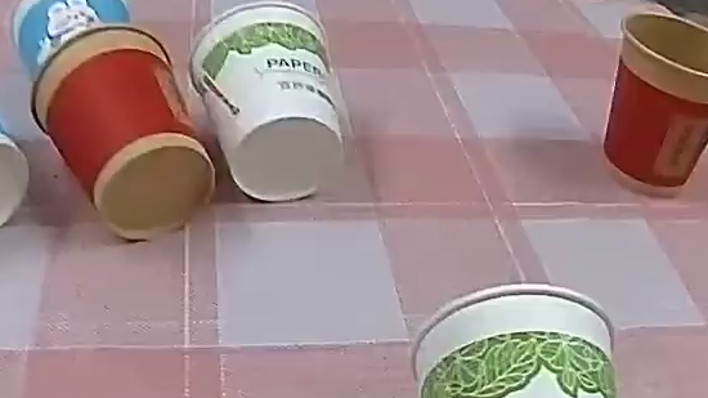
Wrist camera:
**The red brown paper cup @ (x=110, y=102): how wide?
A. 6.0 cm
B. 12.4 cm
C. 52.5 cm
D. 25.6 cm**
A

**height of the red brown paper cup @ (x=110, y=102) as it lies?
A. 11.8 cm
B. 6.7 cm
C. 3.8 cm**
B

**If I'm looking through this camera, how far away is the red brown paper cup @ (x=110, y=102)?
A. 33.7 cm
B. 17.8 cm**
A

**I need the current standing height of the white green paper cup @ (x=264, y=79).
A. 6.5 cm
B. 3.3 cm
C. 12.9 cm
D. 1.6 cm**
A

